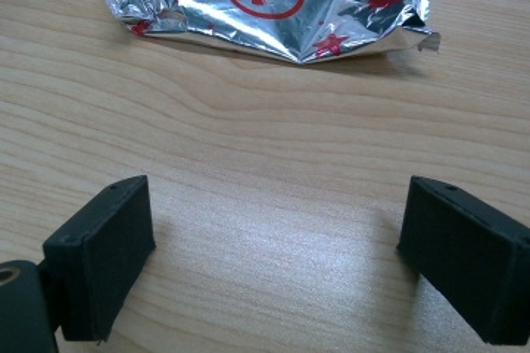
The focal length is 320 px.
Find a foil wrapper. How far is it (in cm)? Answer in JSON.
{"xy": [298, 31], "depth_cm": 13.9}
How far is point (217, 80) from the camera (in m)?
0.14
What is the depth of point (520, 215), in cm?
10.6
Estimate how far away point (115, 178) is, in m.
0.11
